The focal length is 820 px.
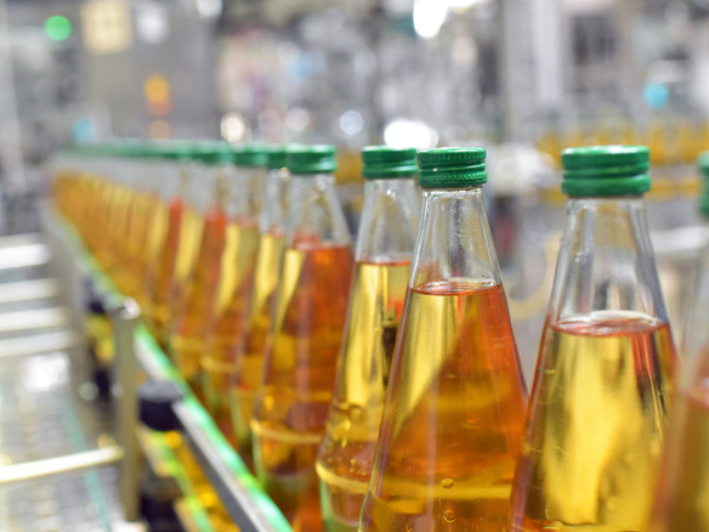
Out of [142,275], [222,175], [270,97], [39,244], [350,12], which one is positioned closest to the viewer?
[222,175]

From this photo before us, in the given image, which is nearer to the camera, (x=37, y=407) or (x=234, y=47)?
(x=37, y=407)

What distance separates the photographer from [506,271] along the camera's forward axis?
13.1ft

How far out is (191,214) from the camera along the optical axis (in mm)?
1091

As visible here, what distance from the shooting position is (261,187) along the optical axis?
87 cm

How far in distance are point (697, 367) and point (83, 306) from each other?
60.2 inches

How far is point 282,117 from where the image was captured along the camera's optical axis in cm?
915

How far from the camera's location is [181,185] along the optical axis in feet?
4.00

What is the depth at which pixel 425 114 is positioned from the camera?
7968 mm

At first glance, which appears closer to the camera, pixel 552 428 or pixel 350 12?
pixel 552 428

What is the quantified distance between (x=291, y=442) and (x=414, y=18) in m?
5.51

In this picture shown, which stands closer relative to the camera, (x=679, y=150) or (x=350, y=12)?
(x=679, y=150)

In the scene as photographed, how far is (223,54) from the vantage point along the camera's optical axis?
12.0 m

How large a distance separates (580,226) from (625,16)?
1019cm

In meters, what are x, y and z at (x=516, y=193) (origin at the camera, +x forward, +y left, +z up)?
(3.82, -0.76, 0.34)

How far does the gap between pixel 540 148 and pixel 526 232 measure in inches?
33.1

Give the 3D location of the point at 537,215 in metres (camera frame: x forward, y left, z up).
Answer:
(6.21, -1.38, 0.38)

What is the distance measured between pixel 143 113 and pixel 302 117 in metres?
3.45

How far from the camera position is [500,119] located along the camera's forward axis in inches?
184

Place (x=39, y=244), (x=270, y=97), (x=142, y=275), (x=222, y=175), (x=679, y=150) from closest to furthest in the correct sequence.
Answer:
(x=222, y=175) → (x=142, y=275) → (x=39, y=244) → (x=679, y=150) → (x=270, y=97)

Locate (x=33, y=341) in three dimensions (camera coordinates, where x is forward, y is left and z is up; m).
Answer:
(1.85, 0.72, -0.17)

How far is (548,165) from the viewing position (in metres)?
4.94

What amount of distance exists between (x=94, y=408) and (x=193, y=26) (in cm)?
1154
